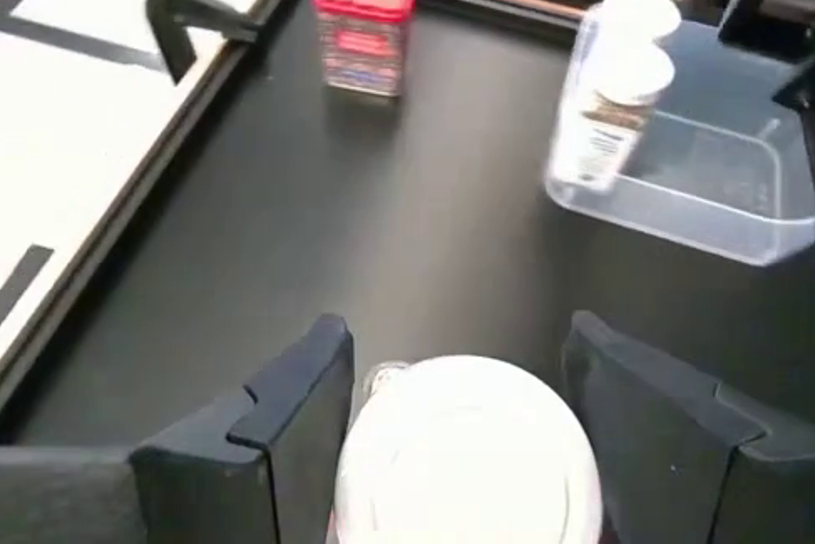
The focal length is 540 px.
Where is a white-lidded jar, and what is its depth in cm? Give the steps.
Position in the image: (466, 462)
Edge pixels: (343, 450), (591, 450)
Size in the image = 591 − 343 = 248 px
True size ≈ 3.7 cm
Distance = focal length × true size ÷ size in the image = 540 × 3.7 ÷ 248 = 8.1 cm
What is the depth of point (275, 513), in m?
0.060
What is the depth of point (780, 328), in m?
0.368
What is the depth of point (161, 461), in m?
0.038
